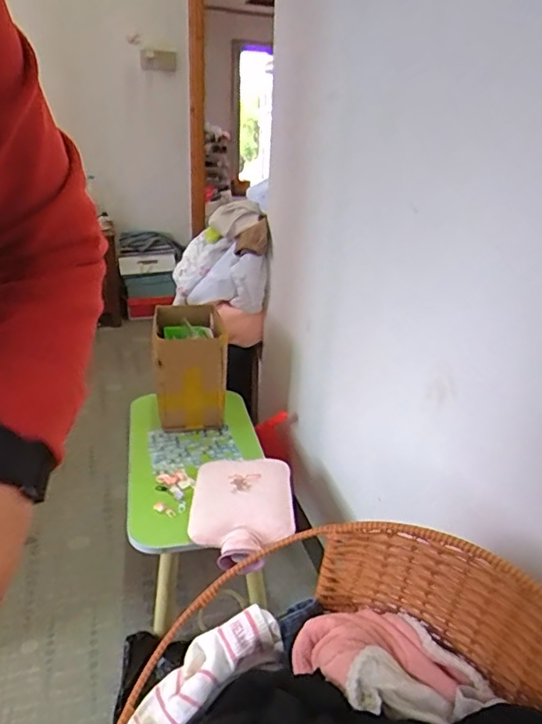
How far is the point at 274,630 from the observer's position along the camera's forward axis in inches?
23.70

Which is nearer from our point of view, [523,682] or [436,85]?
[523,682]

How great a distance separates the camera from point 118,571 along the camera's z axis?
1248 millimetres

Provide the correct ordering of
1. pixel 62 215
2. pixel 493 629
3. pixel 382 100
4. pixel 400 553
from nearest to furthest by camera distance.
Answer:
pixel 62 215 < pixel 493 629 < pixel 400 553 < pixel 382 100

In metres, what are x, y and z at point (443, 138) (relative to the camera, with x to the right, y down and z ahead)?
(0.172, -0.223, 0.543)

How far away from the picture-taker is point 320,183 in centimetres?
104.0

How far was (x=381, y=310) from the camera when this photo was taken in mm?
840

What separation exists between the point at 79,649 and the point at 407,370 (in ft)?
2.76

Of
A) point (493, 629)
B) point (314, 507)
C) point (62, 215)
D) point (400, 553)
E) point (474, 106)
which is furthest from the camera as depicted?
point (314, 507)

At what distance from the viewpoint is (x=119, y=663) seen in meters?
1.03

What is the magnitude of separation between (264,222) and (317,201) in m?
0.37

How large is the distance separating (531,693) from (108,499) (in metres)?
1.19

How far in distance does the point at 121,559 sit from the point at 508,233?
3.833 feet

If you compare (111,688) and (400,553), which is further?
(111,688)

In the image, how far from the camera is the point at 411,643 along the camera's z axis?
1.808 ft

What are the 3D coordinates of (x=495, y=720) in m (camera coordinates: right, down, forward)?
(0.199, 0.318, 0.481)

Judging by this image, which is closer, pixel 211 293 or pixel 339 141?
pixel 339 141

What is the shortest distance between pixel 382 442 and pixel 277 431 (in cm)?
48.6

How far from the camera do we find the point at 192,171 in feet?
9.16

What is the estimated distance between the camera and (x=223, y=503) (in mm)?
1017

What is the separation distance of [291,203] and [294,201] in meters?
0.02

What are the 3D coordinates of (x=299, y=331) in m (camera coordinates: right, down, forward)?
(0.065, -0.068, 1.228)

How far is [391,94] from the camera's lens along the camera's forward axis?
2.452ft
